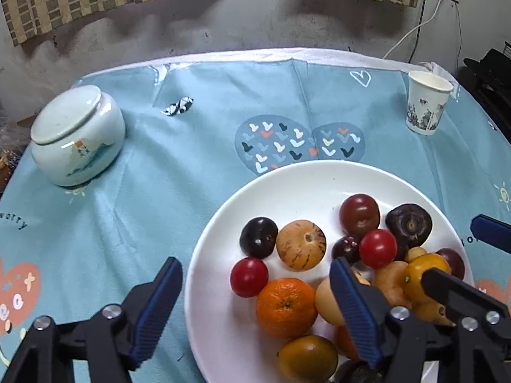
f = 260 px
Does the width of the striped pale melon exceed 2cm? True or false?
True

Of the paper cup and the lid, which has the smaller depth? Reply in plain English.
Pretty sure it's the lid.

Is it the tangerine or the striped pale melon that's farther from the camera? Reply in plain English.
It's the striped pale melon.

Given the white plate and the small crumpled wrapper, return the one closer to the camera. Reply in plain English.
The white plate.

